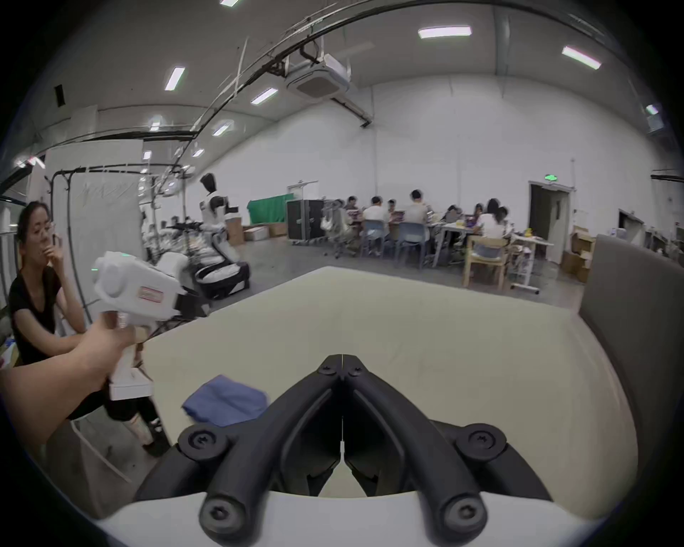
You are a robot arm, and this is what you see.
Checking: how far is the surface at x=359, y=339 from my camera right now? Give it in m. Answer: 0.74
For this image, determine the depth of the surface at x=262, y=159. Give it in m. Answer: 8.35
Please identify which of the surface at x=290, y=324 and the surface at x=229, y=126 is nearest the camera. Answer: surface at x=290, y=324
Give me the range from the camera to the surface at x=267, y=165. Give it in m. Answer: 8.31
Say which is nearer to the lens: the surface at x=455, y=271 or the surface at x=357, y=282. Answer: surface at x=357, y=282
